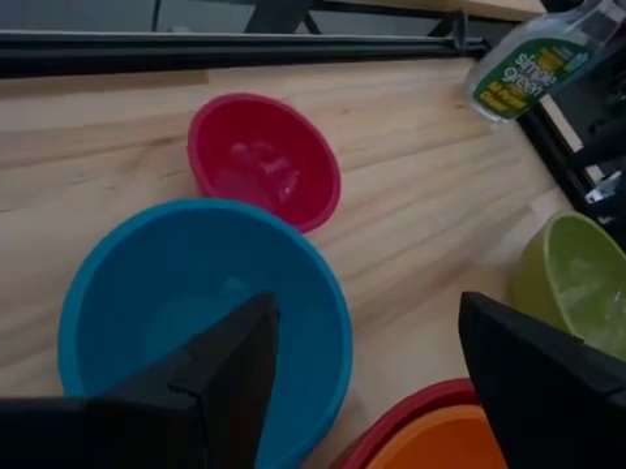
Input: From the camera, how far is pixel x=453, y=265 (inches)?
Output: It's roughly 17.1 inches from the lens.
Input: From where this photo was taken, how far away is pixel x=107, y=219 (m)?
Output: It's about 0.283 metres away.
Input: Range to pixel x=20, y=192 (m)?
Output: It's roughly 0.265 metres from the lens.
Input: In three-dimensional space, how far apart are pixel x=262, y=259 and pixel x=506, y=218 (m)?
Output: ~0.375 metres
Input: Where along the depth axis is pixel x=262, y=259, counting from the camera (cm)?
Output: I'd say 27.9 centimetres.
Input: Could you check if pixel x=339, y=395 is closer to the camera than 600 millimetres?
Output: Yes
